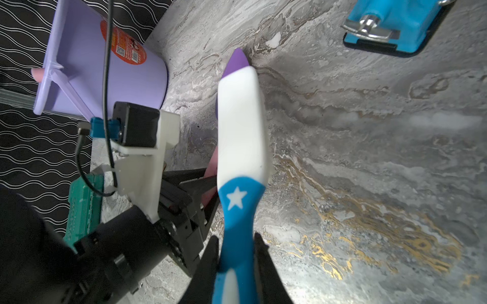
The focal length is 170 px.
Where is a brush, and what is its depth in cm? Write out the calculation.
Pixel: (241, 147)
Endpoints: (217, 176), (269, 177)
Size in pixels = √((269 - 217)² + (177 - 176)²) = 52 px
True size ≈ 3.3 cm
Depth = focal length · true size / size in pixels = 170 · 3.3 / 52 = 10.8 cm
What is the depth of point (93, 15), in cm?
27.8
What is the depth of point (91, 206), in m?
0.517
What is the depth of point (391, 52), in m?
0.146
